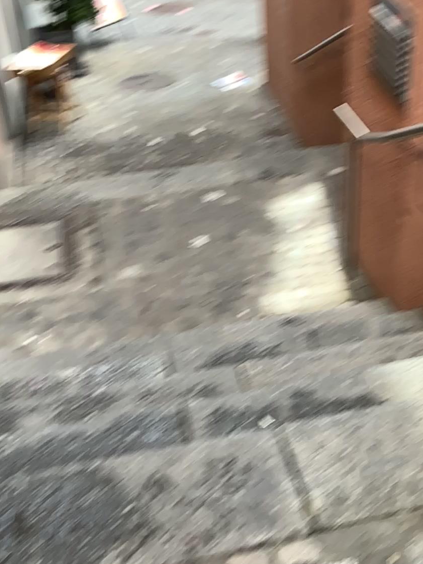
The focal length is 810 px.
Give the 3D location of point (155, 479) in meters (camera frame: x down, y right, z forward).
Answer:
(0.51, -0.14, 2.09)

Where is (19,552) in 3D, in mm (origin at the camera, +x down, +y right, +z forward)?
(637, -452, 1915)

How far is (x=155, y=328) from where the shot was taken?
3.92 metres

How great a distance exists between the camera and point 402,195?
136 inches

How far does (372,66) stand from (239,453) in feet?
6.19

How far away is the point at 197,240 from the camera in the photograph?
4.72 m

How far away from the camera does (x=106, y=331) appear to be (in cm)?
393

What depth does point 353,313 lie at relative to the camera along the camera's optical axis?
3.66m

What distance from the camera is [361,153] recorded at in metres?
3.54

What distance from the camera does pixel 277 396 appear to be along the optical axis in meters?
2.57

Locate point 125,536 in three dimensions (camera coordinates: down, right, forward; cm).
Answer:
(61, -20, 193)

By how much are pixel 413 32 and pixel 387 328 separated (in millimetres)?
1153

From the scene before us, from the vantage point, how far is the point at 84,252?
4731mm

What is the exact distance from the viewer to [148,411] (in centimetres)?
259
